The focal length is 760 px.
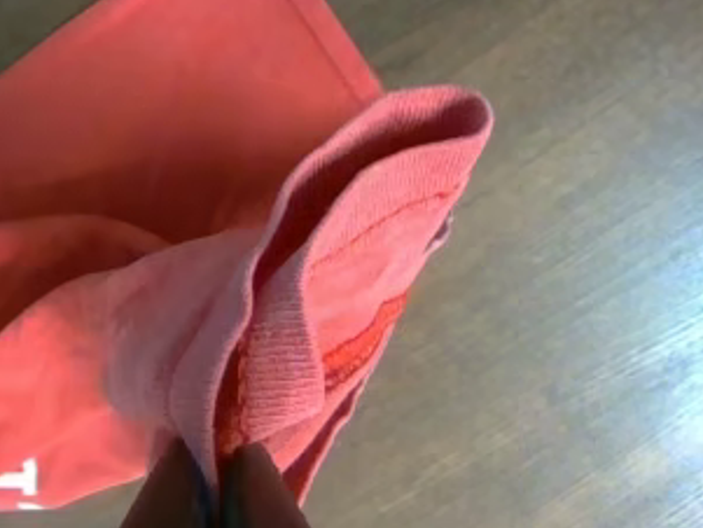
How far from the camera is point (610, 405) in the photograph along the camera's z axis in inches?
16.11

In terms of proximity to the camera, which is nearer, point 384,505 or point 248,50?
point 248,50

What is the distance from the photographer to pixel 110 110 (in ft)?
1.30

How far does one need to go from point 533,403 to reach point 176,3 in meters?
0.28

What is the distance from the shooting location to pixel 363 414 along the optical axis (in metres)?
0.41

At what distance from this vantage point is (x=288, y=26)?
0.39 m

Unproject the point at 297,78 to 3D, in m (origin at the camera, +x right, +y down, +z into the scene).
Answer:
(-0.028, -0.097, 0.392)

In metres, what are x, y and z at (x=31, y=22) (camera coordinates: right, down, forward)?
(-0.179, -0.136, 0.394)

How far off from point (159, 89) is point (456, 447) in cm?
24.4

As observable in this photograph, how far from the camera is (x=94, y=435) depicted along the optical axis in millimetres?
391

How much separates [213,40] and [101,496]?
0.860 feet

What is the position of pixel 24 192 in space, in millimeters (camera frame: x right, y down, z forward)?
(-184, -39, 403)

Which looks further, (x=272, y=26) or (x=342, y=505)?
(x=342, y=505)

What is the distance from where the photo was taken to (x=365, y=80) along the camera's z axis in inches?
15.45

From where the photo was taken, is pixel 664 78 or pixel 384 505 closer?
pixel 664 78

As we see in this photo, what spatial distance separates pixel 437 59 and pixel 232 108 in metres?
0.11

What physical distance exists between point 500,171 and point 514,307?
69mm

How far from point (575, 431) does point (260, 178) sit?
0.20m

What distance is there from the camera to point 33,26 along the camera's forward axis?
39.4 cm

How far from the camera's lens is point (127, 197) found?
402mm

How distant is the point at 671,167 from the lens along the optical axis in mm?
394
